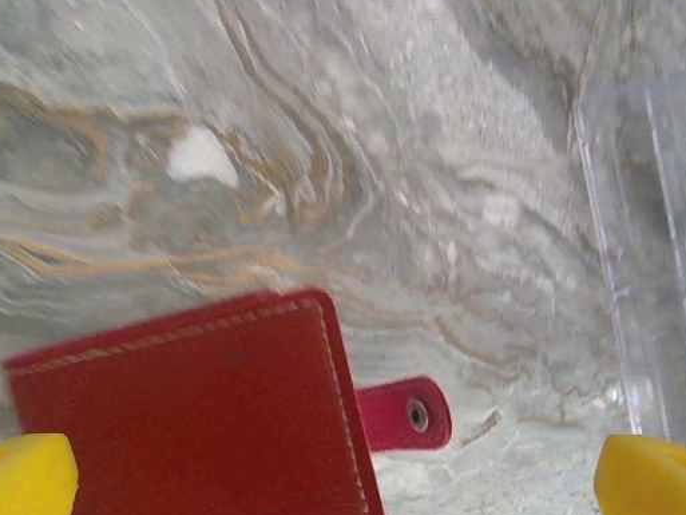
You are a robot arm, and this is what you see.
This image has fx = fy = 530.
What's farther from the viewpoint: pixel (135, 427) or pixel (593, 102)? Tell me briefly. As for pixel (135, 427) and pixel (593, 102), the farther away is pixel (593, 102).
What's farther from the viewpoint: pixel (52, 155) or pixel (520, 94)? Tell me briefly. As for pixel (52, 155) and pixel (520, 94), the farther away is pixel (520, 94).
What's farther from the viewpoint: pixel (619, 305) or pixel (415, 337)? Tell me briefly. As for pixel (619, 305) and pixel (415, 337), the farther away is pixel (619, 305).
What's the depth to pixel (547, 158)? Roughly is fine. Tell me briefly. The range from the camera to pixel (547, 158) is 10in.
